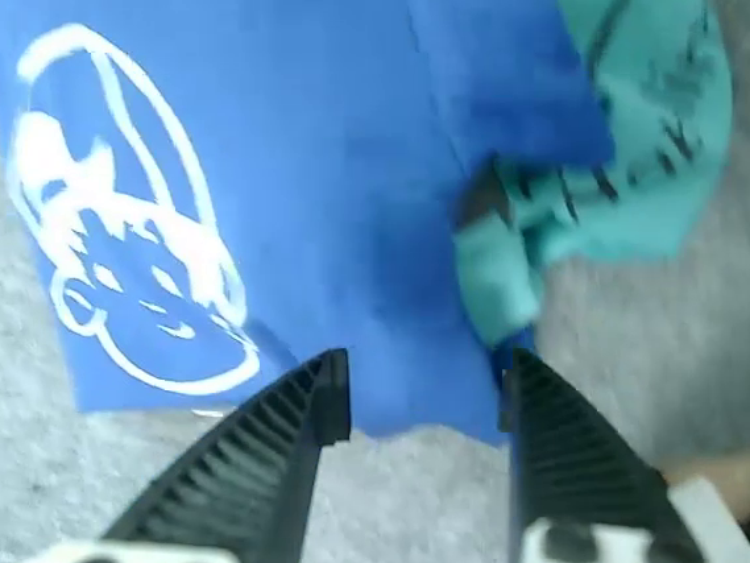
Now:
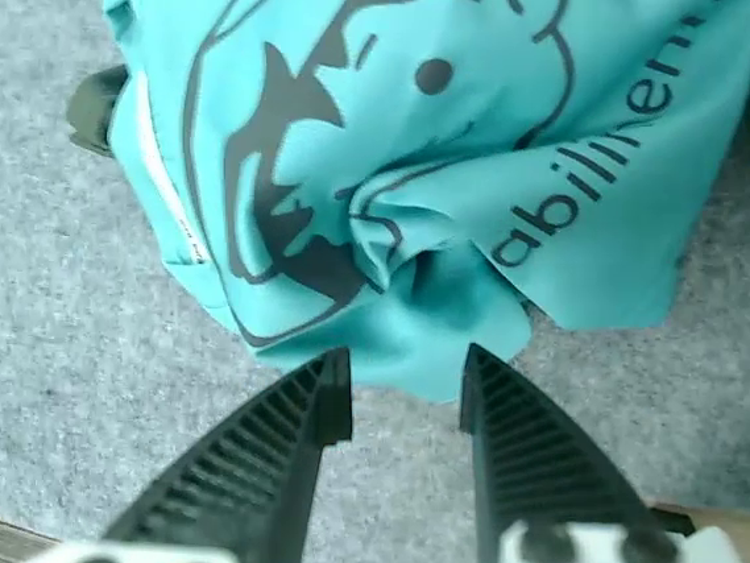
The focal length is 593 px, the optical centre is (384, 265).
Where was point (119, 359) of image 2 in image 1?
[94, 441]
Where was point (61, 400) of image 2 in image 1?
[49, 491]
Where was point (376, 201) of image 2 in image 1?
moved
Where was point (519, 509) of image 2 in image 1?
on the gripper
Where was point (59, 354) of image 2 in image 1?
[34, 448]
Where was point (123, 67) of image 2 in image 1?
hidden
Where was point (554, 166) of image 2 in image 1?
moved
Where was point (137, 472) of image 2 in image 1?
hidden
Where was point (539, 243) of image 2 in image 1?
moved
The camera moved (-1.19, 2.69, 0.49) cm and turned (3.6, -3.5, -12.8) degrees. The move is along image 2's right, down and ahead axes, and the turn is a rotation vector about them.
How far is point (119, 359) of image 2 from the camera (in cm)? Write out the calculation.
In image 1: (94, 441)
Lens distortion: small
Without the rotation = (94, 441) rotated by (-3.6, 3.5, 12.8) degrees = (98, 412)
Disparity in y = 412 - 359 = 53 px
Pixels from centre = 412 - 265 = 147 px
Depth = (focal length * move down - pixels from centre * move ahead) / disparity = (593 * 2.69 - 147 * 0.49) / 53 = (1595.17 - 72.03) / 53 = 1523.14 / 53 = 28.7 cm
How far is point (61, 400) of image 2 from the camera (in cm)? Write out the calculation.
In image 1: (49, 491)
Lens distortion: small
Without the rotation = (49, 491) rotated by (-3.6, 3.5, 12.8) degrees = (44, 450)
Disparity in y = 450 - 400 = 50 px
Pixels from centre = 450 - 265 = 185 px
Depth = (focal length * move down - pixels from centre * move ahead) / disparity = (593 * 2.69 - 185 * 0.49) / 50 = (1595.17 - 90.65) / 50 = 1504.52 / 50 = 30.1 cm
